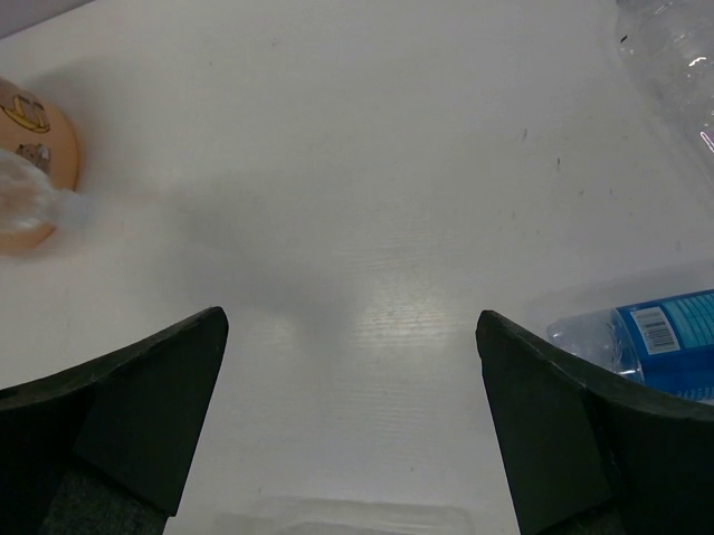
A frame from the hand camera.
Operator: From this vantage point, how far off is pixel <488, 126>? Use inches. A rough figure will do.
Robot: 14 inches or so.
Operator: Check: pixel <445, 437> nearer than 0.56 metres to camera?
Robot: yes
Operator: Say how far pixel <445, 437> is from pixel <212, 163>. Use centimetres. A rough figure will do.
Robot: Around 35 centimetres, point to point.
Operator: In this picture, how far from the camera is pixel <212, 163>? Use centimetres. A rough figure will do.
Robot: It's about 46 centimetres away.
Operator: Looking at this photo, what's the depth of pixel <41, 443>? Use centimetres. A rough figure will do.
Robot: Estimated at 7 centimetres.
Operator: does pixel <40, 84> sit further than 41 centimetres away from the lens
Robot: yes
